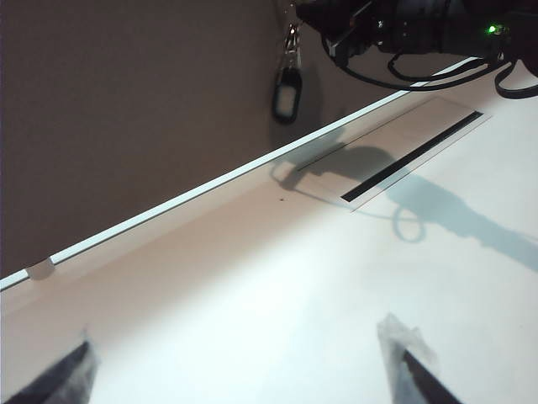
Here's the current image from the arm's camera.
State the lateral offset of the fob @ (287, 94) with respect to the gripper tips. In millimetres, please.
Probably 19 millimetres to the right.
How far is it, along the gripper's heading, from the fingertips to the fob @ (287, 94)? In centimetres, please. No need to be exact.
43 centimetres ahead.
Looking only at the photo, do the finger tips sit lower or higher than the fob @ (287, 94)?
The finger tips are lower in the photo.
